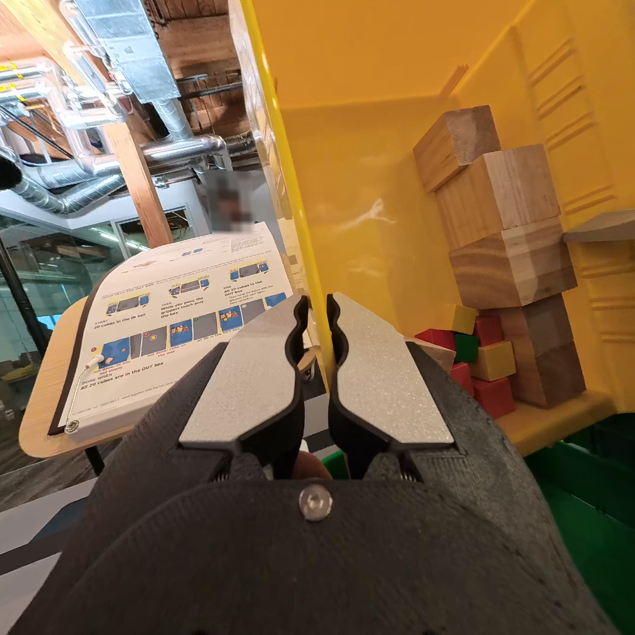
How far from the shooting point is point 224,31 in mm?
2439

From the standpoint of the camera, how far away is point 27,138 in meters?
3.13

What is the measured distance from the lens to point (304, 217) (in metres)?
0.10

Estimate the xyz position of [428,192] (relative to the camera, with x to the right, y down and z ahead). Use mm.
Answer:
(87, -98, 209)

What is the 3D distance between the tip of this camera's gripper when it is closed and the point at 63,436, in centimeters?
33.0

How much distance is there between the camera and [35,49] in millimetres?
2206

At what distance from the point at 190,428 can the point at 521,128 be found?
0.27 meters

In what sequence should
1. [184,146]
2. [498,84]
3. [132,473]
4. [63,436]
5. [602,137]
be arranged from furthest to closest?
[184,146] > [63,436] > [498,84] > [602,137] > [132,473]

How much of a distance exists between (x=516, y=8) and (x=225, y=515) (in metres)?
0.31

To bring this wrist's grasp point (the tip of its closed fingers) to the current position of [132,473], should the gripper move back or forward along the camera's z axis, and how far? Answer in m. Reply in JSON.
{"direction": "back", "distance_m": 0.086}

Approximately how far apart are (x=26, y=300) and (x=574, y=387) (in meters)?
2.06

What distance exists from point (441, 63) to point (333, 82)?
3.28 inches

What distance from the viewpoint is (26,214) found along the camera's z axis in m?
2.80

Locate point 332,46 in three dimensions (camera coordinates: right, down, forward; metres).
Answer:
(0.010, -0.172, 0.169)

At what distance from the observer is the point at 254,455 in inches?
2.60

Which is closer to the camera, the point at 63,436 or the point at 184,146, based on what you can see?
the point at 63,436

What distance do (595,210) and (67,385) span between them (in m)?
0.51

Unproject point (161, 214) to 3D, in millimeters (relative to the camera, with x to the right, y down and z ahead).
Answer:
(-1456, -965, 2487)

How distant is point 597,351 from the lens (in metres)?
0.18

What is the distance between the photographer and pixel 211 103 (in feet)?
11.32

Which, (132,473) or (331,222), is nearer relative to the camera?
(132,473)

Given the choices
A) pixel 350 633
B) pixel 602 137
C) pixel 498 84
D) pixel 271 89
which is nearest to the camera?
pixel 350 633

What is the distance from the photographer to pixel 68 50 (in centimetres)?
157.6

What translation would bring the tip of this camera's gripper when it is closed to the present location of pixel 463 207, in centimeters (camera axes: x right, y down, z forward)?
(10.5, -6.9, 4.8)

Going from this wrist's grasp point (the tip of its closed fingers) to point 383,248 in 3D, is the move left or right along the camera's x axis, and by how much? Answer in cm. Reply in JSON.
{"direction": "right", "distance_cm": 4.9}

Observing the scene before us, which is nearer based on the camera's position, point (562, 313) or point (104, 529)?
point (104, 529)
